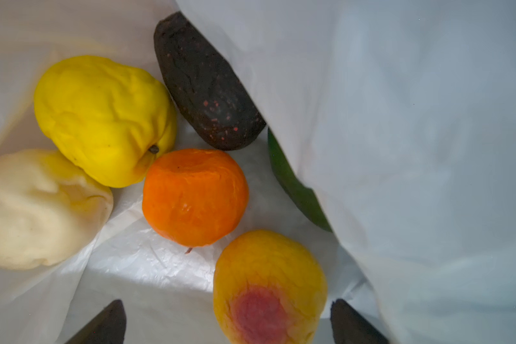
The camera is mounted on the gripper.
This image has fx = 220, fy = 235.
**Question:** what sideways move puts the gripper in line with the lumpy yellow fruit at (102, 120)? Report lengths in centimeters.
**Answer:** Close to 6.5 cm to the left.

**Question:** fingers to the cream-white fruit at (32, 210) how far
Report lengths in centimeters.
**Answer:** Around 11.6 cm to the cream-white fruit at (32, 210).

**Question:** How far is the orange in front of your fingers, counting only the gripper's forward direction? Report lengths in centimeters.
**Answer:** Around 3.6 cm forward.

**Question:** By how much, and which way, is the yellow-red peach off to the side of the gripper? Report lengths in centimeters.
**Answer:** Probably 2.0 cm to the right.

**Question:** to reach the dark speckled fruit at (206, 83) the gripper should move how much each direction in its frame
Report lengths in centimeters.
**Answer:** Head 1.2 cm to the left, 8.3 cm up and 6.1 cm forward.

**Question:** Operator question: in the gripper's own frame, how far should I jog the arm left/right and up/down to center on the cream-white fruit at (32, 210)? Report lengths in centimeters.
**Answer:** To center the cream-white fruit at (32, 210) on the tool axis, the gripper moves 10.7 cm to the left and 2.6 cm up.

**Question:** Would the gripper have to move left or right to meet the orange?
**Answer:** That's left.

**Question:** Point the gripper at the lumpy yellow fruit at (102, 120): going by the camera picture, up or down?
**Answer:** Go up to aim at the lumpy yellow fruit at (102, 120).

